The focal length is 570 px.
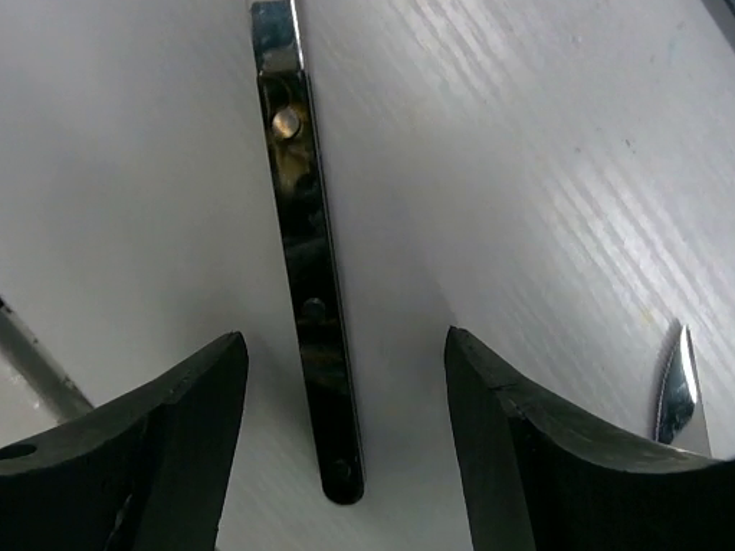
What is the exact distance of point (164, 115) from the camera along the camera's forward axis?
147 millimetres

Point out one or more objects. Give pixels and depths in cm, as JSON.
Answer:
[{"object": "fork", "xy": [298, 209], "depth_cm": 14.1}]

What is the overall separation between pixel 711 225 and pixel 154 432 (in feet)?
0.43

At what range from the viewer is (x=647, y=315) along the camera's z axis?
0.14 meters

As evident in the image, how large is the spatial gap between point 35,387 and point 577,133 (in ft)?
0.55

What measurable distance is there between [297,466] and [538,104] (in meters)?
0.12

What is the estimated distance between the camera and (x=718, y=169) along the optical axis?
0.436 ft

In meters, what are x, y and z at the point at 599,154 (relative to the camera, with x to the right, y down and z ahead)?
(0.056, -0.029, 0.136)

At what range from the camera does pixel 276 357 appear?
0.16m

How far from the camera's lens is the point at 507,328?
148 mm

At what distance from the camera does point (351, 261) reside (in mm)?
149

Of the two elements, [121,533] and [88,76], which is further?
[88,76]

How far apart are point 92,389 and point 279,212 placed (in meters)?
0.08

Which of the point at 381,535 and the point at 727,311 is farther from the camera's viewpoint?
the point at 381,535

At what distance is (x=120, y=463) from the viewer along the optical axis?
7.4 cm

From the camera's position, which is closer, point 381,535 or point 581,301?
point 581,301

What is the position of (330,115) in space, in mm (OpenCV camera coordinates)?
(-9, -40, 142)

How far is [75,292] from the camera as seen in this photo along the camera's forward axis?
16.1 cm
